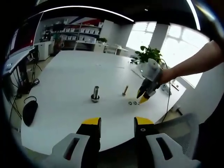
How much distance lies between point (161, 77) and the large stud @ (124, 91), point to point (m)? -> 0.186
I need to know: is the large stud @ (124, 91) over 0.22 metres from the camera? Write 1 for yes and 0 for no. -> 1
Depth estimate for point (100, 42), please. Give it in m. -> 2.958
Estimate how far from the lens point (161, 77) is. Give it in m. -> 0.258
Camera distance of point (93, 121) (m)? -> 0.089
How far into the scene is point (144, 62), counting from the camera (m)? -> 0.929
I'm trying to tell which is farther from the camera, point (140, 102) or point (130, 55). -> point (130, 55)
How far off is point (104, 89) from whoever took this picture (m)? -> 0.379
